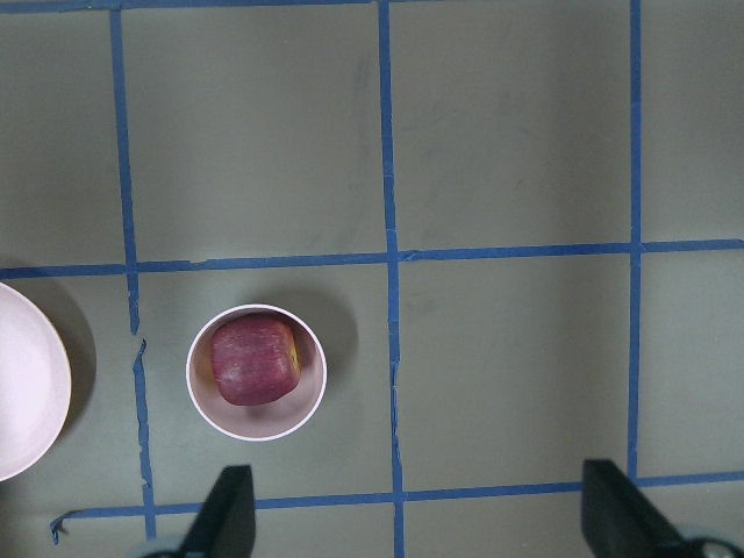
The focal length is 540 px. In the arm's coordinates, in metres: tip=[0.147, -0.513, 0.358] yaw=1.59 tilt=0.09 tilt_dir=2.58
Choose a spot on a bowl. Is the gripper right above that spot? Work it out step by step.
Bowl: at (257, 423)
Where the gripper would land: (372, 330)
Gap right in the picture: about -0.105 m
Gap up in the picture: about -0.077 m
Picture right, in the arm's axes = (cos(yaw), sin(yaw)) = (cos(1.59), sin(1.59)) = (-0.019, 1.000)
Picture up, in the arm's axes = (-sin(yaw), cos(yaw)) = (-1.000, -0.019)
Move = gap right * picture right + gap up * picture up = -0.105 * (-0.019, 1.000) + (-0.077) * (-1.000, -0.019) = (0.079, -0.104) m
Goal = tip + move = (0.147, -0.513) + (0.079, -0.104) = (0.226, -0.617) m
Distance to move = sqrt(0.079^2 + (-0.104)^2) = 0.131 m
Lined up (within 0.02 m)? 0.131 >= 0.02, so no
